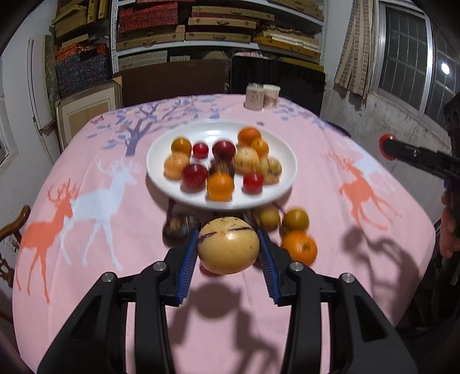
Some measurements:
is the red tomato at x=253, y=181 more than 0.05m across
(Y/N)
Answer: N
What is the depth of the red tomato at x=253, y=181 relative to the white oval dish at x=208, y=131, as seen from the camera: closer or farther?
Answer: Closer
